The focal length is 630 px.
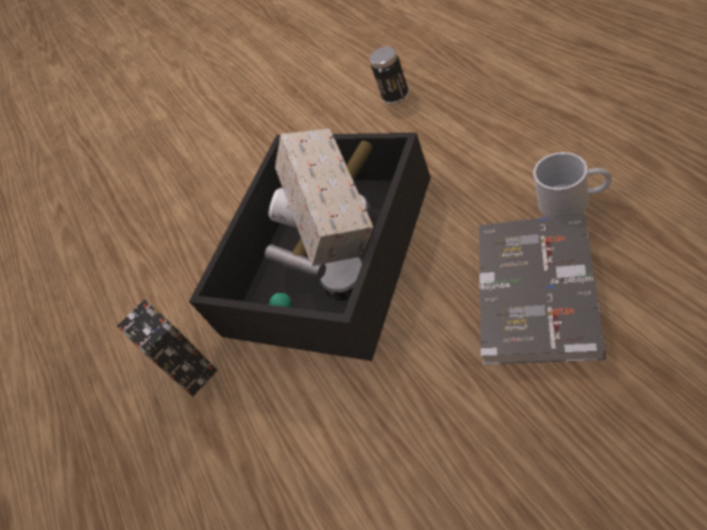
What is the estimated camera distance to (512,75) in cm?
131.7

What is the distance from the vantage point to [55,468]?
1084 mm

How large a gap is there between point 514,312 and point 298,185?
0.392m

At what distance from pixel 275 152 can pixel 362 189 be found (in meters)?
0.188

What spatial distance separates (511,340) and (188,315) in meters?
0.610

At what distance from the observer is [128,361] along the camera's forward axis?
1.177 metres

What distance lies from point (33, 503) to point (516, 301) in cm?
85.9

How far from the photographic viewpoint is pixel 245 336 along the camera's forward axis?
1.101 meters

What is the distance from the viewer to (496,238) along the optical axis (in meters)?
1.046

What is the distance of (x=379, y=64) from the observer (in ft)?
4.254

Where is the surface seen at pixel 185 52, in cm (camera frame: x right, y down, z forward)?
(-50.5, -64.0, 183.9)

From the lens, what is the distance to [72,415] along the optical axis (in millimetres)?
1142

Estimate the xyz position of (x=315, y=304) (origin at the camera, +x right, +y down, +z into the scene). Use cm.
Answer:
(-6.7, 7.0, 111.4)

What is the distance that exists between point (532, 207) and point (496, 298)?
0.211m

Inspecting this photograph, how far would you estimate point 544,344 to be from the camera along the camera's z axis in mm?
911

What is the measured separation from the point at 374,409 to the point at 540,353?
0.852ft

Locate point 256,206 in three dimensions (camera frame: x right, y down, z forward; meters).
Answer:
(-0.185, -0.112, 1.186)

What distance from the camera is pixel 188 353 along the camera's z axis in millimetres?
1031
